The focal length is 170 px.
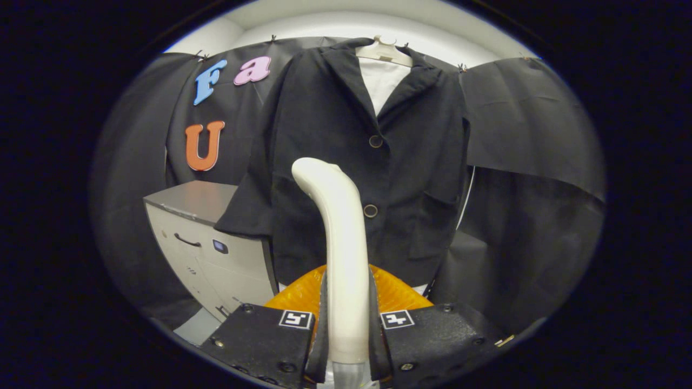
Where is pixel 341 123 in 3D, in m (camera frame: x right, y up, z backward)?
(-0.014, 0.135, -0.252)

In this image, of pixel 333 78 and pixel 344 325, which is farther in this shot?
pixel 333 78

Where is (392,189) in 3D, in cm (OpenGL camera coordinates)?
(6.6, 1.4, -26.9)

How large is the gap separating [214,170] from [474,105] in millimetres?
1383

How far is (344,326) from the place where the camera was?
76mm

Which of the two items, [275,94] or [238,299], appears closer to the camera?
[275,94]

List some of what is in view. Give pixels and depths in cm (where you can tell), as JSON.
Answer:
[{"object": "black jacket", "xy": [351, 151], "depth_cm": 26.0}, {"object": "grey cabinet", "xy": [205, 254]}, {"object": "white hanger", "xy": [382, 51]}, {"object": "white shirt", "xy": [381, 81], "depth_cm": 25.8}, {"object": "garment steamer", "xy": [340, 237], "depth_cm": 11.8}]

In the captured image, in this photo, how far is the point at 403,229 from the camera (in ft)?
0.924

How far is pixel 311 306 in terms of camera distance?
0.079m

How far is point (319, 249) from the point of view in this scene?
0.901ft

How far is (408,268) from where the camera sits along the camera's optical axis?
0.964 feet

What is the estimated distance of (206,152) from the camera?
60.8 centimetres

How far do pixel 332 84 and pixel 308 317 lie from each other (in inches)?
13.47

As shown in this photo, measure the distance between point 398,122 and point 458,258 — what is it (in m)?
0.920

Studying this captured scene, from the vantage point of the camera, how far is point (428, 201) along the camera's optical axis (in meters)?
0.275

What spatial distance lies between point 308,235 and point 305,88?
295mm

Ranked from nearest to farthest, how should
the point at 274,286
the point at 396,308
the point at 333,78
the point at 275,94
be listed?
the point at 396,308
the point at 333,78
the point at 275,94
the point at 274,286

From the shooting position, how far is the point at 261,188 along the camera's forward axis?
327 millimetres
